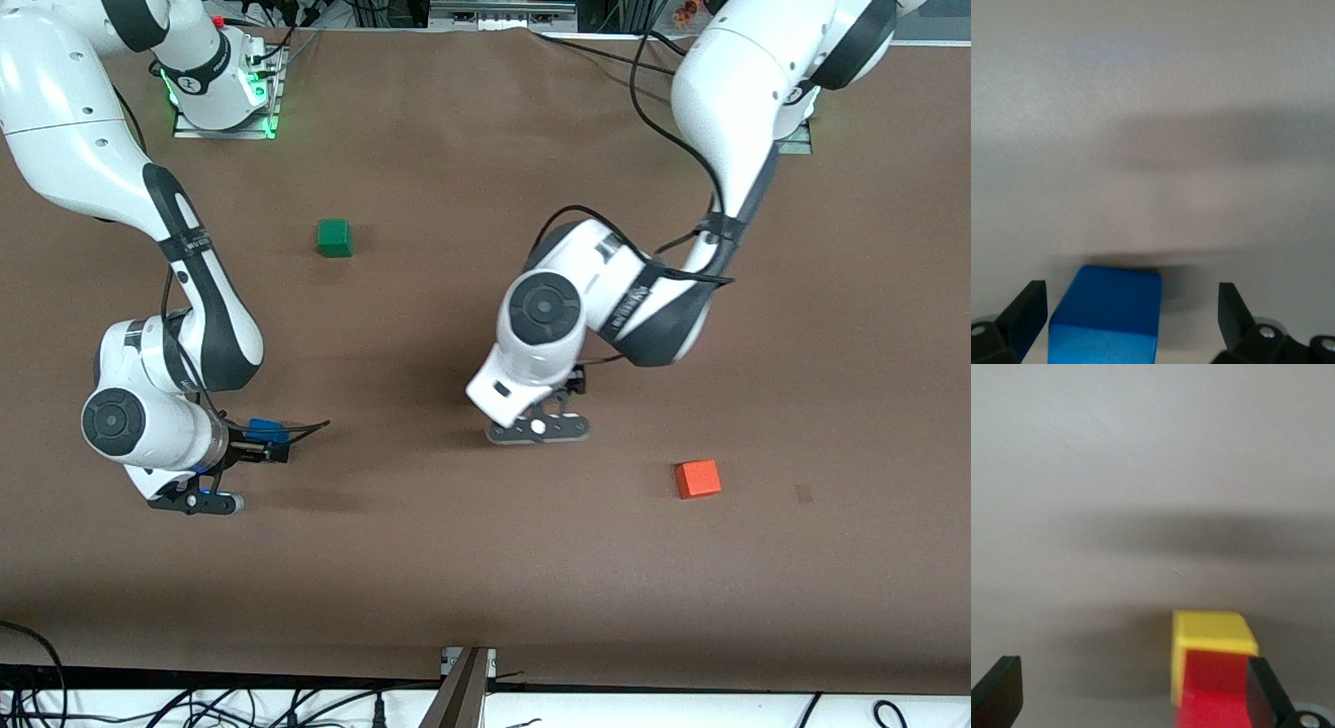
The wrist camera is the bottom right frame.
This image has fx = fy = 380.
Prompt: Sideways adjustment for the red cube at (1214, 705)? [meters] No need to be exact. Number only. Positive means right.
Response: 0.04

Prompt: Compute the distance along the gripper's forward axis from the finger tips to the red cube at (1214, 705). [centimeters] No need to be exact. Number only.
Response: 4

